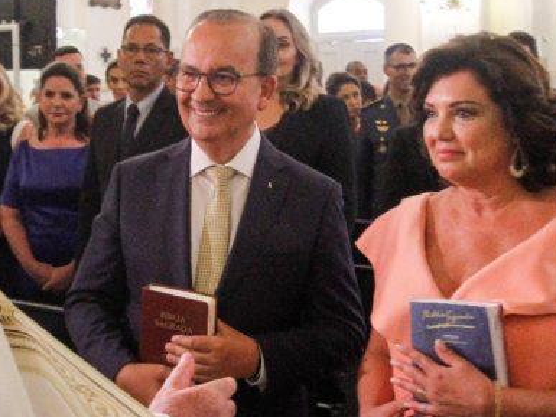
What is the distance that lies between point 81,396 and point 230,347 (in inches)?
28.9

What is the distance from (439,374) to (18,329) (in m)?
0.96

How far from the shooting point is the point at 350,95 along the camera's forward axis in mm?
7520

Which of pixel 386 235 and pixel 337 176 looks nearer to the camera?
pixel 386 235

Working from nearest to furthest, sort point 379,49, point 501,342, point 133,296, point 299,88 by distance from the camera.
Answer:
1. point 501,342
2. point 133,296
3. point 299,88
4. point 379,49

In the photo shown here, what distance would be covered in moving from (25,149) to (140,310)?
256 centimetres

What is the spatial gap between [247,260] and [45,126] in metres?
2.69

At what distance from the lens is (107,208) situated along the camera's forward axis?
100 inches

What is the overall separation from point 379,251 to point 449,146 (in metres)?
0.32

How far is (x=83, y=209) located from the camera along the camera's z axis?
373 cm

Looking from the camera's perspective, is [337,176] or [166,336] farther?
[337,176]

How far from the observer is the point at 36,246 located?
4.66 meters

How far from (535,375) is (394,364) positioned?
286 millimetres

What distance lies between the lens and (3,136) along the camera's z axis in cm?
511

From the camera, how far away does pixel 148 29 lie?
4169 mm

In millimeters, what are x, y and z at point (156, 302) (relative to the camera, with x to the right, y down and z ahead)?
(-262, 202, 2180)

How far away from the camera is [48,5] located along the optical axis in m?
9.09

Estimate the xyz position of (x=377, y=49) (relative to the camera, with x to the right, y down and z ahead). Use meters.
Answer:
(1.68, -2.69, 17.11)

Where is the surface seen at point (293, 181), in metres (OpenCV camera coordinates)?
(0.04, -0.07, 2.47)

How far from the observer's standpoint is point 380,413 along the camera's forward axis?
2.25 metres

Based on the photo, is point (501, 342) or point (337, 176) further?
point (337, 176)

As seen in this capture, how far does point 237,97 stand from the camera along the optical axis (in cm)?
241

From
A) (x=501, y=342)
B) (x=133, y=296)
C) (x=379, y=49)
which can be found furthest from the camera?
(x=379, y=49)
